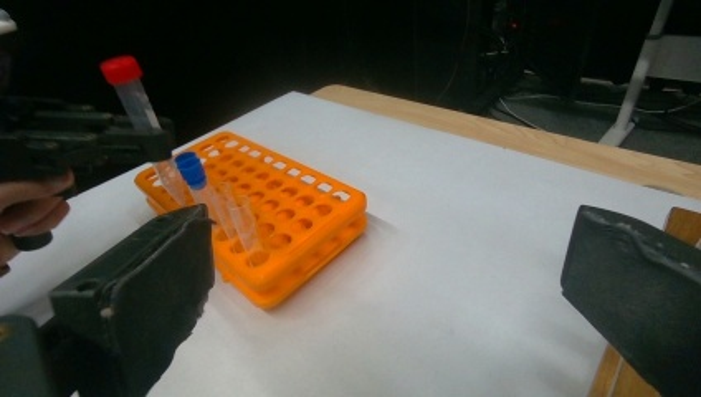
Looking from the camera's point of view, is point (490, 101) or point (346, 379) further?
point (490, 101)

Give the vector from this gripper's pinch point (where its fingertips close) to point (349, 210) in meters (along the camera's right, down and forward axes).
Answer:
(-0.009, 0.004, 0.187)

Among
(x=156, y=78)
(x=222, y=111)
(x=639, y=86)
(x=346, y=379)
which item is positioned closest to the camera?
(x=346, y=379)

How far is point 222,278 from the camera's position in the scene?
0.983 ft

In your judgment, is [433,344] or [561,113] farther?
[561,113]

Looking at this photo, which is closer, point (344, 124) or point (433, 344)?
point (433, 344)

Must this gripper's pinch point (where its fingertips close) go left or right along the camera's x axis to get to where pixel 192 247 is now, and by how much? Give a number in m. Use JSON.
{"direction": "left", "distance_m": 0.043}

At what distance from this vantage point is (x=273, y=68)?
1410 millimetres

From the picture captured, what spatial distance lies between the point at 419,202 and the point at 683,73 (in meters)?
1.499

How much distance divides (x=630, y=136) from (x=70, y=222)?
1.821 metres

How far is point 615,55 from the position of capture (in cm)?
171.8

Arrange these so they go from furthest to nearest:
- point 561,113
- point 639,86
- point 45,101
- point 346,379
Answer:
point 561,113 → point 639,86 → point 45,101 → point 346,379

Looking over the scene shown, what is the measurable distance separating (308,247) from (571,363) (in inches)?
7.54

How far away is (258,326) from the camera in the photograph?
0.278 meters

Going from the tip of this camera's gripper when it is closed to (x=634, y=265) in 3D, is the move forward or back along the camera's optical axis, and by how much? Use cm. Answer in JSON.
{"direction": "back", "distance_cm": 4.4}

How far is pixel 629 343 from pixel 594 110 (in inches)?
77.89

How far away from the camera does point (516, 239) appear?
31.2 cm

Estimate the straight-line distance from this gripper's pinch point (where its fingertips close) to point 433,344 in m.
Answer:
0.172

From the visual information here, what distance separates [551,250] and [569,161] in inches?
6.96

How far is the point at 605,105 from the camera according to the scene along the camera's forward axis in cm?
168.3

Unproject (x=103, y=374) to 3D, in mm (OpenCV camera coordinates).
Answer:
(-40, 28, 57)

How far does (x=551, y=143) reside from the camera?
45.4cm

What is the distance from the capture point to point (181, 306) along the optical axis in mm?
74

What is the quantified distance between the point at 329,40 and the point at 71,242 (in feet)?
4.868

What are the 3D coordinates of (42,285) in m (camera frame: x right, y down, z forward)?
(-0.297, 0.084, 0.344)

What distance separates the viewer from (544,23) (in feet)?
5.406

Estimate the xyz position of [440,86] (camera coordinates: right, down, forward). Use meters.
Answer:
(0.392, -0.480, 1.549)
